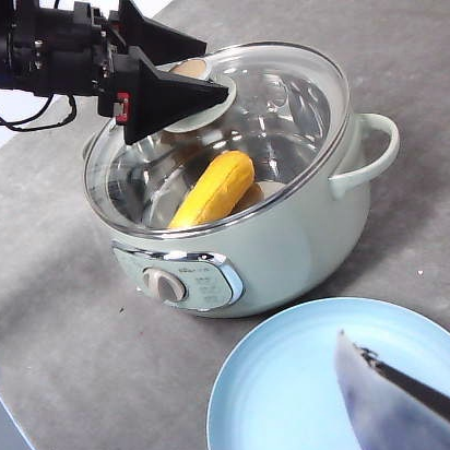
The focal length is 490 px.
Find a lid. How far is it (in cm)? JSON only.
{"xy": [282, 115], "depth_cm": 48.3}
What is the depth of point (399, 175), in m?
0.491
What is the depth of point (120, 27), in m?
0.397
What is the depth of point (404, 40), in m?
0.615
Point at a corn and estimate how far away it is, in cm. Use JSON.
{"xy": [225, 179], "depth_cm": 46.5}
